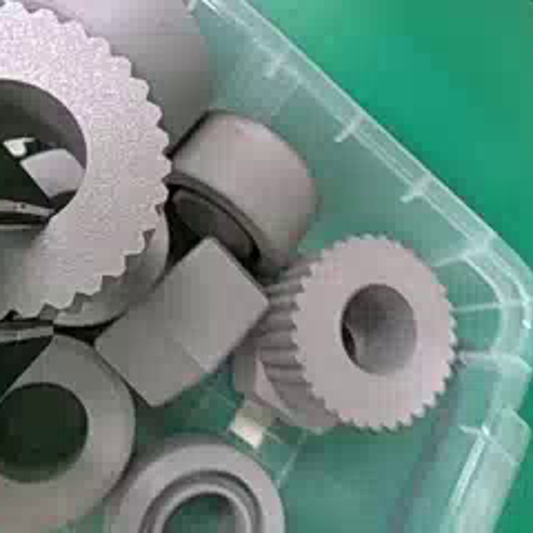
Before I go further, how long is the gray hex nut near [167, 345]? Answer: About 86 mm.
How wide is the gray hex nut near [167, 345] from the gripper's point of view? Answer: Around 48 mm, I'd say.
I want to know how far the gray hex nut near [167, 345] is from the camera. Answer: It's 236 mm away.
